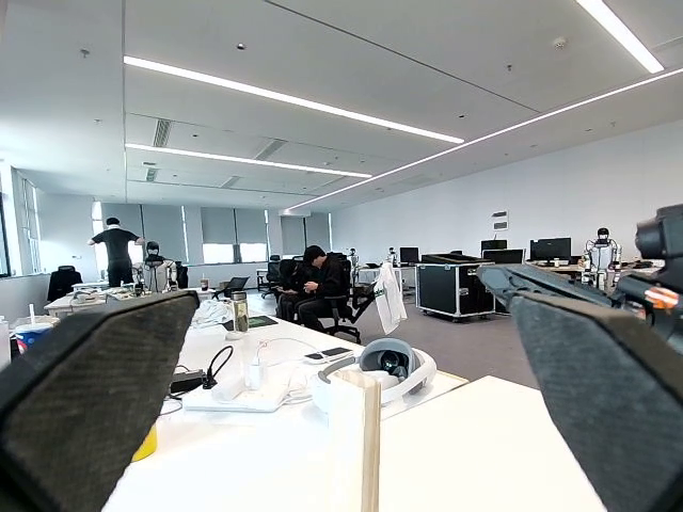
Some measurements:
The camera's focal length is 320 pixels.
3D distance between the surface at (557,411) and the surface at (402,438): 55 cm
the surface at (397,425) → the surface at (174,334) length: 60 cm
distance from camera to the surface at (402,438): 56 cm
